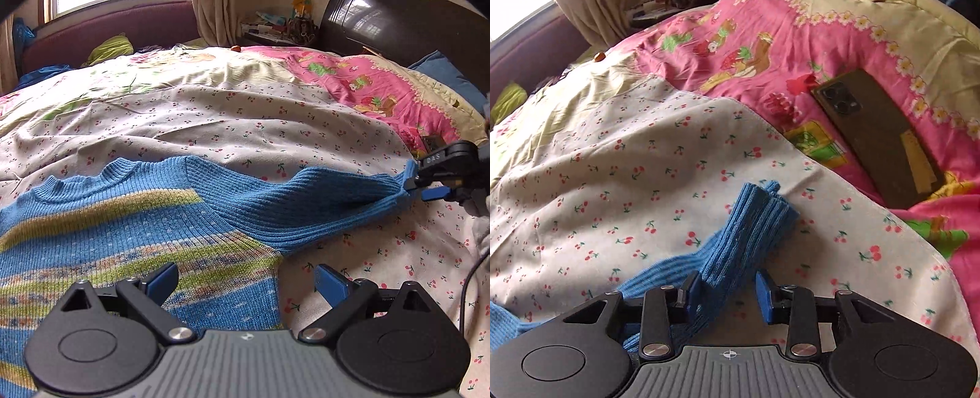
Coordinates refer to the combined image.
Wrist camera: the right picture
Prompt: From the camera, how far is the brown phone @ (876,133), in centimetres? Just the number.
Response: 22.6

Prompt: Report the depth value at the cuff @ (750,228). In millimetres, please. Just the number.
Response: 156

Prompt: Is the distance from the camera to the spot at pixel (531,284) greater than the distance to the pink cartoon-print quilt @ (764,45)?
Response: No.

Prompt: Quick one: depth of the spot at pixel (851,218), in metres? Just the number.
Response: 0.190

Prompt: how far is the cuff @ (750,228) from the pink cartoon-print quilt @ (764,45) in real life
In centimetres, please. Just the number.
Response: 32.8

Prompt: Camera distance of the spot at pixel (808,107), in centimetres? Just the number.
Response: 25.2

